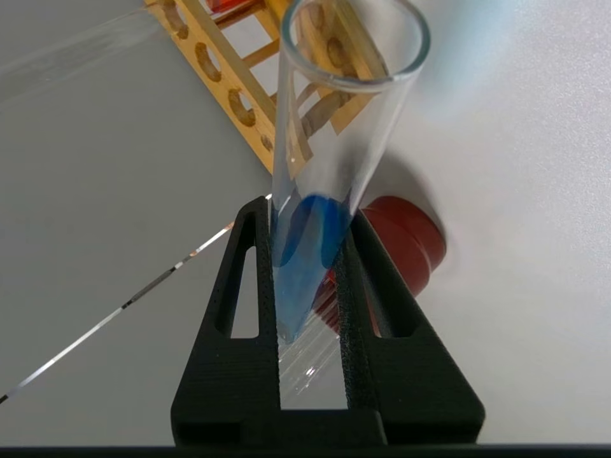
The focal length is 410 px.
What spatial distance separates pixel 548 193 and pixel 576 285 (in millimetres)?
64

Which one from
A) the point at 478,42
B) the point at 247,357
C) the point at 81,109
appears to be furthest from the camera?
the point at 81,109

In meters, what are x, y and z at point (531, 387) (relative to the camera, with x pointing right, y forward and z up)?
(0.180, 0.346, -0.127)

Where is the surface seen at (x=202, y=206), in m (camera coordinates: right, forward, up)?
(-0.108, 0.417, 0.023)

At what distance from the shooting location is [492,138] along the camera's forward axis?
22.8cm

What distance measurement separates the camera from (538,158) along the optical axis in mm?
216

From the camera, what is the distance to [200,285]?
408 millimetres

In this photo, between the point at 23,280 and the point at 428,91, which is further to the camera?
the point at 23,280

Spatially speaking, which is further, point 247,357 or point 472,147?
point 472,147

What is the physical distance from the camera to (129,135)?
0.394 meters

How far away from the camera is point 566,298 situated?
261mm

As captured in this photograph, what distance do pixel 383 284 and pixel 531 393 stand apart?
12.79 inches

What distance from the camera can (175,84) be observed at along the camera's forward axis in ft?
1.369

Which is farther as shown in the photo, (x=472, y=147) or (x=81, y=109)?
(x=81, y=109)

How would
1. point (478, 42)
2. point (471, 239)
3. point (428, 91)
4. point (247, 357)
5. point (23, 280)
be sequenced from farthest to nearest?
point (23, 280)
point (471, 239)
point (428, 91)
point (478, 42)
point (247, 357)

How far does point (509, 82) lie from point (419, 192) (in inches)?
4.17

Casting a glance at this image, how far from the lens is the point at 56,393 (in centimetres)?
34.8

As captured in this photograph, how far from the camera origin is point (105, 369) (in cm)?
36.6

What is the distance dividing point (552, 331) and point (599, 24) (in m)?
0.197

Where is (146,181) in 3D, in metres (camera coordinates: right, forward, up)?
(-0.159, 0.397, 0.047)

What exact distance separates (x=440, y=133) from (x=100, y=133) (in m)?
0.311

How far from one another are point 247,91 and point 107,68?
26.7 centimetres

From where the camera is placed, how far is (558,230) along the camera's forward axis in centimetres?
23.5
